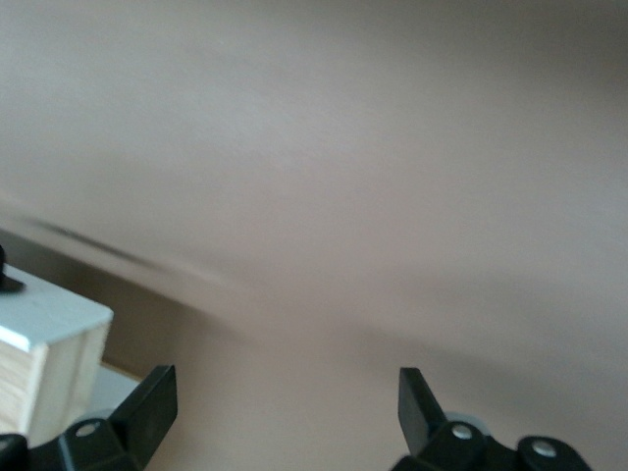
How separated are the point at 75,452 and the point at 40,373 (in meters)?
0.237

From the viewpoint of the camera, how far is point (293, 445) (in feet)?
1.388

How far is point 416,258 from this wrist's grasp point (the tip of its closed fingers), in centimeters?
24.1

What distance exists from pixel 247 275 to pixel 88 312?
0.153 m

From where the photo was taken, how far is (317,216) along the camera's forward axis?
39.1cm

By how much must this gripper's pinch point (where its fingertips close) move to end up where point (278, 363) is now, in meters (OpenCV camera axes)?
(-0.031, 0.079, 0.253)

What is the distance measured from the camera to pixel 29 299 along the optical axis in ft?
1.006

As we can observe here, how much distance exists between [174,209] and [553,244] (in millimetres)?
389

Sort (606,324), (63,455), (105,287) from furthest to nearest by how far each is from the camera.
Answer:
1. (105,287)
2. (606,324)
3. (63,455)

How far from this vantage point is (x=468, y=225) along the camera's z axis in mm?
362

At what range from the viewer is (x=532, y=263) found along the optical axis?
1.162ft

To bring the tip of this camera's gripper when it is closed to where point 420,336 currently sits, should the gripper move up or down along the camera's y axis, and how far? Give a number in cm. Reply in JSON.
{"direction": "down", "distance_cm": 4.0}

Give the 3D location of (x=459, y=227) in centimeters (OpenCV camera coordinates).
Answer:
(13.7, -0.9, 36.4)

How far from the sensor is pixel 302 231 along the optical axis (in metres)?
0.396

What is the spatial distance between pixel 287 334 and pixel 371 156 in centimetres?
20.6

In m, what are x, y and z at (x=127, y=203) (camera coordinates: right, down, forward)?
(-0.219, -0.039, 0.437)

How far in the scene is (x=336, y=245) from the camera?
390 millimetres

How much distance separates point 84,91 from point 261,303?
1.039 feet

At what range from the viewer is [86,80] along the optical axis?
1.410ft

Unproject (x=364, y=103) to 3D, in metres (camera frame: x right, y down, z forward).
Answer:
(0.047, -0.130, 0.370)

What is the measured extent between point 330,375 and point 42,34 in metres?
0.506

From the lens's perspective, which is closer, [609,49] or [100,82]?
[609,49]

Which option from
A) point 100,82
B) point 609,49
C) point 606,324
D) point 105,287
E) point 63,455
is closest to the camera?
point 63,455

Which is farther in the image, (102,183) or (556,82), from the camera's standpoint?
(102,183)

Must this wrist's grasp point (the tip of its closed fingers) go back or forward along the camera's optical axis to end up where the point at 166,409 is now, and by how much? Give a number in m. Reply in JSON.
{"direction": "back", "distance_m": 0.022}

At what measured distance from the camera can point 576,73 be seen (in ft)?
1.086
